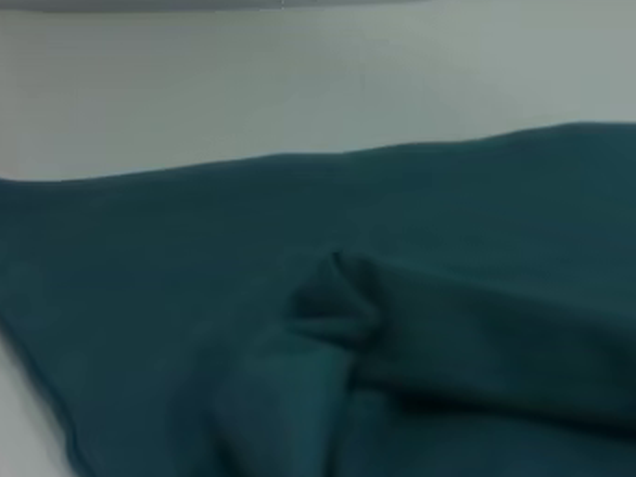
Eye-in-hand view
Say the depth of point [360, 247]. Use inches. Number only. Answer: 18.9
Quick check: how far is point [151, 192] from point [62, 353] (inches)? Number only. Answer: 6.5
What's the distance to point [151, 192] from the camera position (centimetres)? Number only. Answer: 53.2
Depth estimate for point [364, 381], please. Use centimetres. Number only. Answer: 36.3
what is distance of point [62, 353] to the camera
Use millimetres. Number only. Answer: 378
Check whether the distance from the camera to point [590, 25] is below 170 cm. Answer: yep
